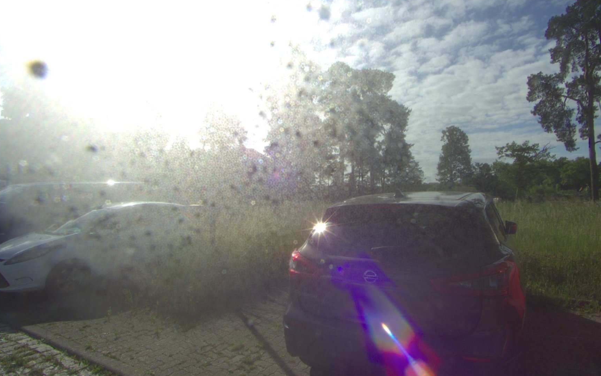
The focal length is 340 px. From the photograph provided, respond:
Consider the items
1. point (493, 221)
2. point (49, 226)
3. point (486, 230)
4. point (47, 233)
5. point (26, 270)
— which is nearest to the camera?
point (486, 230)

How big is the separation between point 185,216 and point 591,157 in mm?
41050

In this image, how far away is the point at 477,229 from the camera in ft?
7.59

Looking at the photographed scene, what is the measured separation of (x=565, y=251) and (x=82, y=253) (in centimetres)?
842

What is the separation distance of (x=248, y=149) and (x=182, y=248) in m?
59.7

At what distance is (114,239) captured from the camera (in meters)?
6.36

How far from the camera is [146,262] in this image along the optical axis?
6.94m

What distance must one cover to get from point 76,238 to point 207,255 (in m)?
2.31

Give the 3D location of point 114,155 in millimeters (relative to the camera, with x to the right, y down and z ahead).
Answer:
(-35980, -6042, 66202)

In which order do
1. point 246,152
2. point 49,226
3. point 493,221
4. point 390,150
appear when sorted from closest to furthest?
point 493,221 < point 49,226 < point 390,150 < point 246,152

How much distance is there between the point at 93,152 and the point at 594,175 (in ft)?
182

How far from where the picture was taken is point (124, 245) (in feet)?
21.4

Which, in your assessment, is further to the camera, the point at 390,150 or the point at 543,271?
the point at 390,150

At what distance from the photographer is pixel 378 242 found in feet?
13.0

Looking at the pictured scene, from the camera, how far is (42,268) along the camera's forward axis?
5.40 m

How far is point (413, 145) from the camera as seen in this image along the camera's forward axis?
152 feet

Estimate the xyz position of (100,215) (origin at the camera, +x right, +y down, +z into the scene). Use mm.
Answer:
(-3637, 472, 6198)

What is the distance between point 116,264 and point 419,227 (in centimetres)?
597

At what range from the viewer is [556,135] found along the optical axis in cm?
3783

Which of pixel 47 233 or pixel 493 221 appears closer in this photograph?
pixel 493 221

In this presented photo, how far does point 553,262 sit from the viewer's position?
560 centimetres

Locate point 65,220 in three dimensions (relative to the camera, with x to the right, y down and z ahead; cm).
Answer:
(-477, 63, 692)
